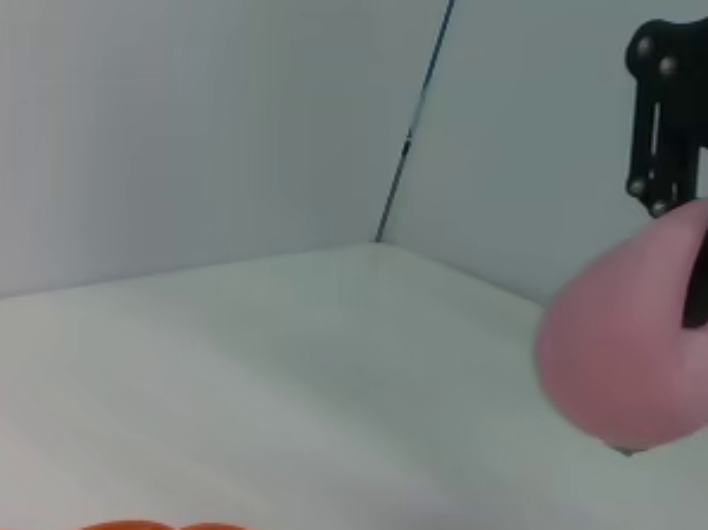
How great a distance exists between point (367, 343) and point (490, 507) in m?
0.166

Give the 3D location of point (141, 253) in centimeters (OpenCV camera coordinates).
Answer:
(-10.2, -0.6, 70.1)

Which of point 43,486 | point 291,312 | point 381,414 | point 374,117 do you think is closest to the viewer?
point 43,486

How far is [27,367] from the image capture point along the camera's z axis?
55.9 centimetres

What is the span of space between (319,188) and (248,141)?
9.2 centimetres

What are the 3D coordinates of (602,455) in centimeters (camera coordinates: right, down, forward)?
(11.0, 8.4, 64.4)

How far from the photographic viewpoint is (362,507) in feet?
1.712

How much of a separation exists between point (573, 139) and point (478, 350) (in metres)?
0.180

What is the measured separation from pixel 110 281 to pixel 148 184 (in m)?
0.049

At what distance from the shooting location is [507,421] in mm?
650

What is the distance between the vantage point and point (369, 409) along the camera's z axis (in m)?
0.616

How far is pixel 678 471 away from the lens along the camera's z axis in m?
0.650

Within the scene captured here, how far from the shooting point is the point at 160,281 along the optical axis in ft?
2.308

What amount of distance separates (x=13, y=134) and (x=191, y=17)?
111 millimetres

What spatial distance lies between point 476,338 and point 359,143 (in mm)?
148

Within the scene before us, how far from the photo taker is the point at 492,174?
34.70 inches

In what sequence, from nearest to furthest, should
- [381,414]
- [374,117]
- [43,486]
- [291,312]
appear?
[43,486] → [381,414] → [291,312] → [374,117]

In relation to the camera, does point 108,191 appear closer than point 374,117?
Yes

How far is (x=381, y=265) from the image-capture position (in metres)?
0.850

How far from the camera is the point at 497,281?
0.890 m

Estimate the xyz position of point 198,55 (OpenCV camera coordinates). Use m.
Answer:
(-0.073, -0.098, 0.678)

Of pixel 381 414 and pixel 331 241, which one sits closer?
pixel 381 414

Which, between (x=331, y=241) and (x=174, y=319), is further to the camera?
(x=331, y=241)
